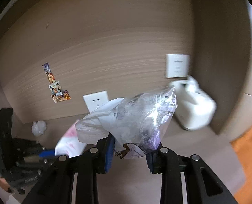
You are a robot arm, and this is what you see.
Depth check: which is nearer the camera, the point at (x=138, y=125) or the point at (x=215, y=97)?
the point at (x=138, y=125)
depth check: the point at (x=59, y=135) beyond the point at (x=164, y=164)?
yep
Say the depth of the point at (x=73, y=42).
~25.1cm
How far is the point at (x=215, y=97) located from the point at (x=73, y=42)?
~45.1cm
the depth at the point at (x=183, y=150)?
~22.6cm
